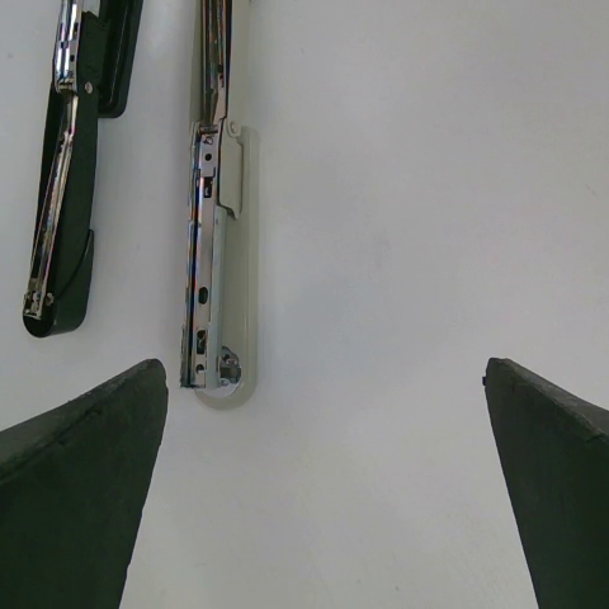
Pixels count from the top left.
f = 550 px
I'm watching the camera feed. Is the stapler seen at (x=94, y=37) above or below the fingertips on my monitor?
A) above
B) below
A) above
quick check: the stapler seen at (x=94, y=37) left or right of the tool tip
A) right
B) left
B) left
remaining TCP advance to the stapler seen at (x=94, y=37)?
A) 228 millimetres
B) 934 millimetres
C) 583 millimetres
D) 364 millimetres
A) 228 millimetres
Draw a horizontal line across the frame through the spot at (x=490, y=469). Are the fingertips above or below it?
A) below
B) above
B) above
